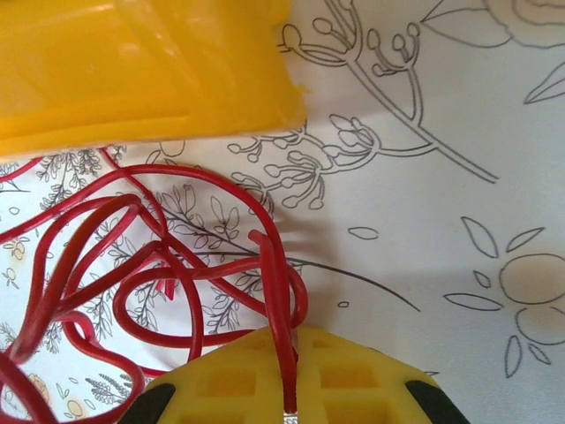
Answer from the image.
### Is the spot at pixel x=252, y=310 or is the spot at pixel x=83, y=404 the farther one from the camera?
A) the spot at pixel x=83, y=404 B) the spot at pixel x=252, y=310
A

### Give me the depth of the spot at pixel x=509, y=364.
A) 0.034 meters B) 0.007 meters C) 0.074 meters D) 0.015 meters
C

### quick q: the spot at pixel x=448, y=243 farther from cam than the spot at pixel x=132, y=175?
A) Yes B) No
B

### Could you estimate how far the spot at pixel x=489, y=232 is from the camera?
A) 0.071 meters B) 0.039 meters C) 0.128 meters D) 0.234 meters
A

